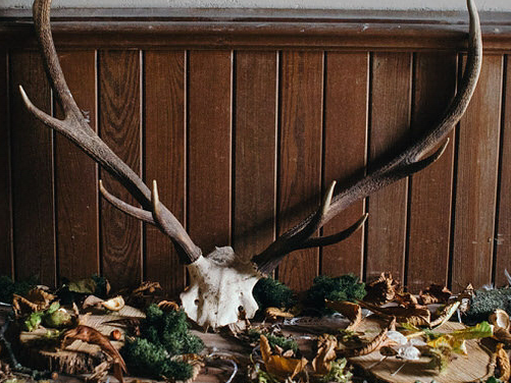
distance from camera to the wood slice near (422, 367), in centimeters? Round it.
91 cm
In this picture, how far from the camera is the deer antler near (224, 265), in centimeters? Round it.
107 cm
